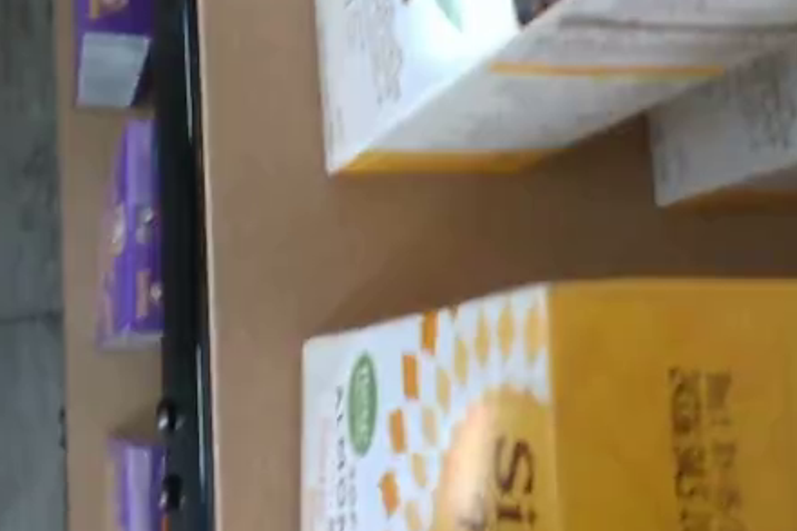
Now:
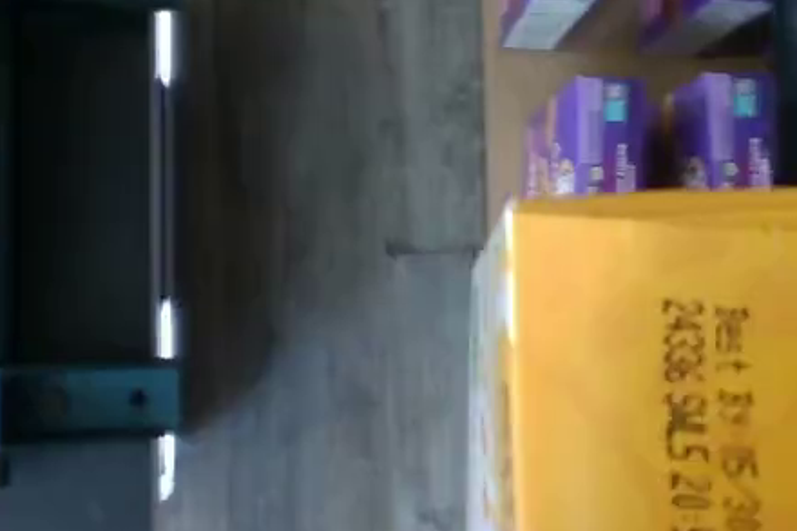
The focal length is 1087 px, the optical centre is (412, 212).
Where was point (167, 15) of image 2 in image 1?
out of view
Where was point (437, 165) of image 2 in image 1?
[13, 231]
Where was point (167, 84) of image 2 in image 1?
out of view
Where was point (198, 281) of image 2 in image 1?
out of view
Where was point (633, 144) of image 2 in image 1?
hidden
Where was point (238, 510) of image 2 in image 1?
out of view
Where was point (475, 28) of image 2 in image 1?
[56, 91]
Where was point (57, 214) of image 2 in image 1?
out of view
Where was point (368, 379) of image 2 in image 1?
out of view
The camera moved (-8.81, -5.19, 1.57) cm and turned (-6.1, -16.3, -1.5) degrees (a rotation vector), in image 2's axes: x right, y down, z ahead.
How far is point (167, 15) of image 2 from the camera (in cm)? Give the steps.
In image 1: out of view, so can't triangulate
Depth ≈ 67.0 cm
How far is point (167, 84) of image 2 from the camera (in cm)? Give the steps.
In image 1: out of view, so can't triangulate
Depth ≈ 68.3 cm
